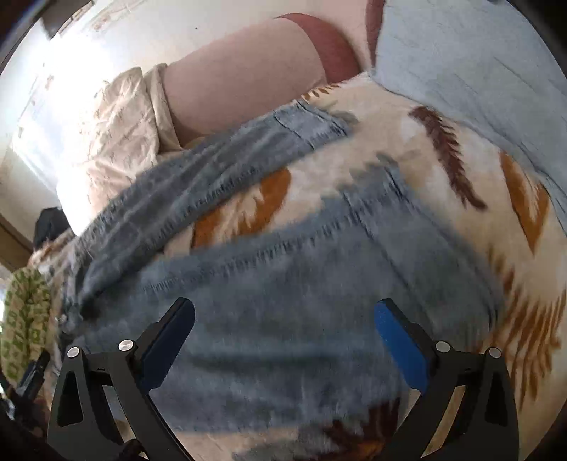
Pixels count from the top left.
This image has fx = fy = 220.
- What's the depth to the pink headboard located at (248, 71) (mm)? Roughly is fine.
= 373
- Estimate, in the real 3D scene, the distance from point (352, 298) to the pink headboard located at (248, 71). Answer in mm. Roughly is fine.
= 480
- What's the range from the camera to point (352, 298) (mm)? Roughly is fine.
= 147
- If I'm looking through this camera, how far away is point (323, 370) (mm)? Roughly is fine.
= 126
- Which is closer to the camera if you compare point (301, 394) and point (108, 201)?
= point (301, 394)
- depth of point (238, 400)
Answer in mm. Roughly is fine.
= 127
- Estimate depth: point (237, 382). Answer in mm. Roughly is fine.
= 137
